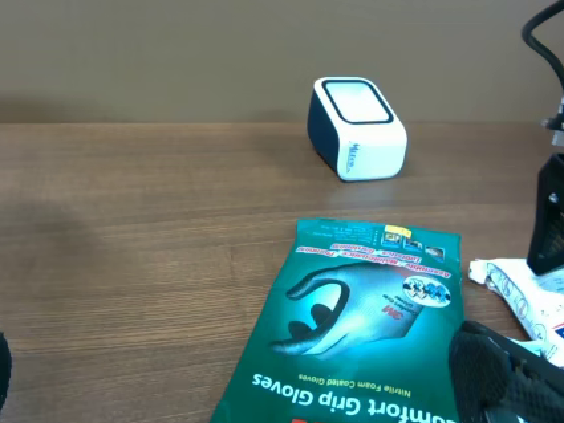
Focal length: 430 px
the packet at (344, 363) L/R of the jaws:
Right
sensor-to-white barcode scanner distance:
47.9 centimetres
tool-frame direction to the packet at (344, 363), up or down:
Down
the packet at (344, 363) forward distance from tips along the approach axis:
11.7 centimetres
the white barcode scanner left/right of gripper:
Right
